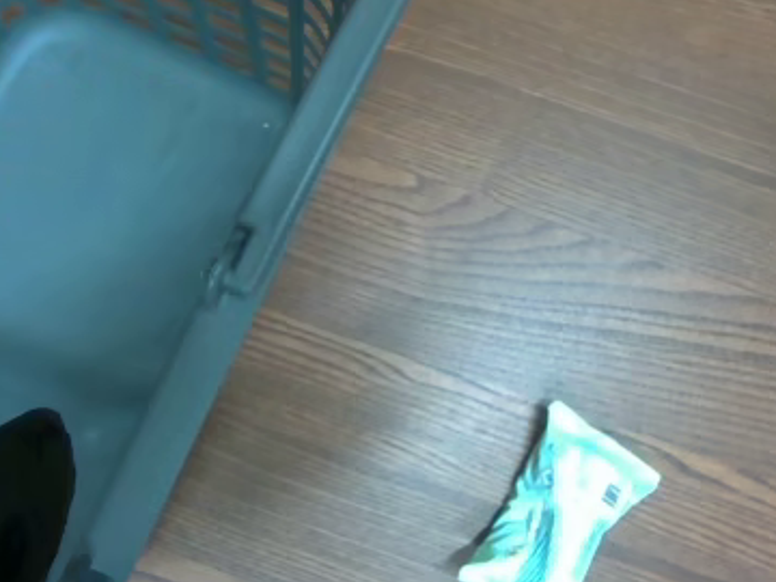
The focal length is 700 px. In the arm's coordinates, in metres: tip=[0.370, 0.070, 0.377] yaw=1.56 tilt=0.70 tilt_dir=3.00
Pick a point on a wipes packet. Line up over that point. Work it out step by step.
Wipes packet: pixel (585, 479)
Where the gripper would land: (359, 390)
Error right in the image ≈ 0.142 m
Error up in the image ≈ -0.052 m
Image right, in the arm's axes = (cos(yaw), sin(yaw)) = (cos(1.56), sin(1.56)) = (0.011, 1.000)
Image up, in the arm's axes = (-sin(yaw), cos(yaw)) = (-1.000, 0.011)
Move = error right × image right + error up × image up = 0.142 × (0.011, 1.000) + (-0.052) × (-1.000, 0.011) = (0.054, 0.141) m
Target = tip + move = (0.370, 0.070) + (0.054, 0.141) = (0.424, 0.211) m
Distance to move = √(0.054² + 0.141²) = 0.151 m
Lined up before moving (within 0.02 m)? 0.151 ≥ 0.02, so no
